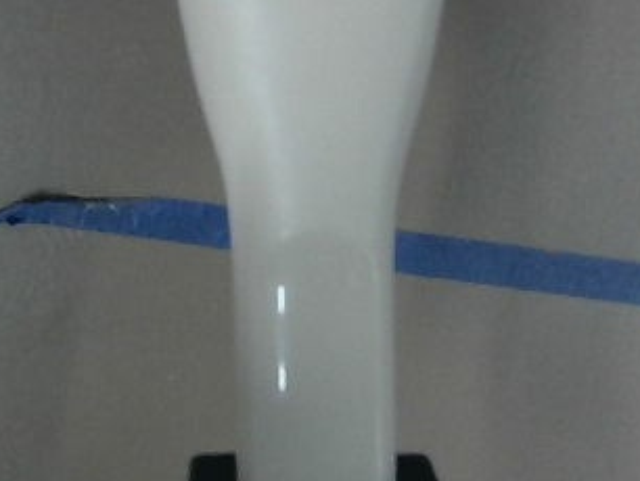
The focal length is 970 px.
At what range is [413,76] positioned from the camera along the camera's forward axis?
0.127 m

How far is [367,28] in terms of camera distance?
12.1cm

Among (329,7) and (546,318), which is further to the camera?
(546,318)

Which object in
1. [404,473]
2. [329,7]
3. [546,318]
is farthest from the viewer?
[546,318]

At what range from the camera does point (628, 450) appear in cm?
23.5

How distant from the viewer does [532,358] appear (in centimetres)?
22.4

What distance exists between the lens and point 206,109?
0.130 metres

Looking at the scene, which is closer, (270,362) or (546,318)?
(270,362)

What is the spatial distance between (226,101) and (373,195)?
0.023 meters

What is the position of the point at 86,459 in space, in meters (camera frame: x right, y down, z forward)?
(-0.054, 0.051, 0.227)

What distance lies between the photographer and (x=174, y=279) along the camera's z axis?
210 millimetres

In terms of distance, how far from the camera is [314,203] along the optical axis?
0.126 metres

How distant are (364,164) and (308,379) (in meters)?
0.030

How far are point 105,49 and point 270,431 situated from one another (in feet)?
0.304

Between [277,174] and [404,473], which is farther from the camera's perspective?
[404,473]

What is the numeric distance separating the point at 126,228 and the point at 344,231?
0.292ft

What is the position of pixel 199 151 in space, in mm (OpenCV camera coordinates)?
(-25, -18, 199)

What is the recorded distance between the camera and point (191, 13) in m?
0.124

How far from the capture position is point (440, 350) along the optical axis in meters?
0.221

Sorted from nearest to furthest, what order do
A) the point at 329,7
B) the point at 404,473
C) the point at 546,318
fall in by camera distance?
the point at 329,7 < the point at 404,473 < the point at 546,318

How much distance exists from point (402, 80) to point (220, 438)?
0.126m

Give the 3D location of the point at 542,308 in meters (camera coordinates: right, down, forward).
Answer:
(0.049, 0.015, 0.219)
